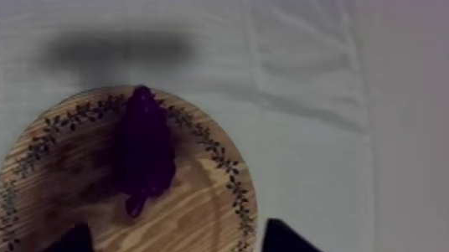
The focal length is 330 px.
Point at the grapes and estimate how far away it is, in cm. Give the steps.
Position in the image: (146, 151)
Opposite edges: (140, 86), (146, 199)
Size in the image = sqrt((146 - 140)**2 + (199 - 86)**2) = 113 px
True size ~ 11.3 cm
Distance from the camera = focal length * true size / size in the image = 330 * 11.3 / 113 = 33.0 cm
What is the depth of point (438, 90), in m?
0.376
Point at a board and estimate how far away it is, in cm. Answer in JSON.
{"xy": [186, 251], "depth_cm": 36.7}
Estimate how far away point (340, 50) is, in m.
0.441
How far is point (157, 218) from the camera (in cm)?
35.9
